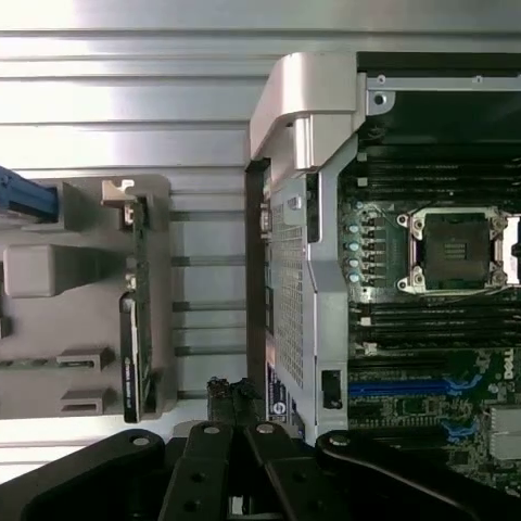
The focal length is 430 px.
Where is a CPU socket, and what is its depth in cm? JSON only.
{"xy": [456, 243], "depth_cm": 36.5}
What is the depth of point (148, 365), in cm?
33.5
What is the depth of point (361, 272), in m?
0.36
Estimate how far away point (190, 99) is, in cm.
37.6
